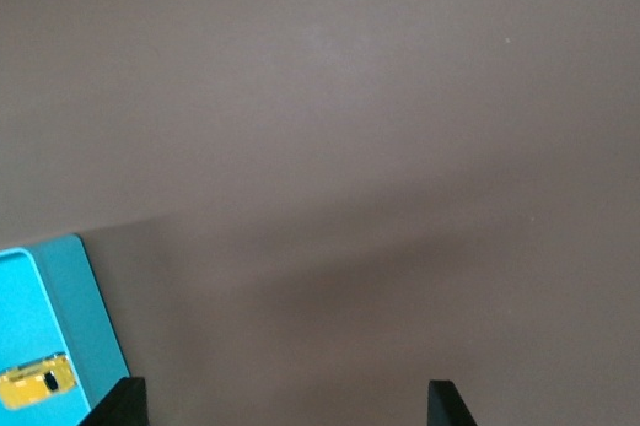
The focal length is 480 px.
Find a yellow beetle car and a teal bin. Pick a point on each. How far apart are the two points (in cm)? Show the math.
Yellow beetle car: pixel (22, 386), depth ≈ 58.1 cm
Teal bin: pixel (19, 306), depth ≈ 59.1 cm
Difference across the image ≈ 9.7 cm
Depth difference = 59.1 − 58.1 = 1.0 cm
Straight-line distance = √(difference across the image² + depth difference²) = √(9.7² + 1.0²) = 9.8 cm
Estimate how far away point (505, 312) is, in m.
0.56
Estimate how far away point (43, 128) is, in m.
0.55
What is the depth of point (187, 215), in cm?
56.1
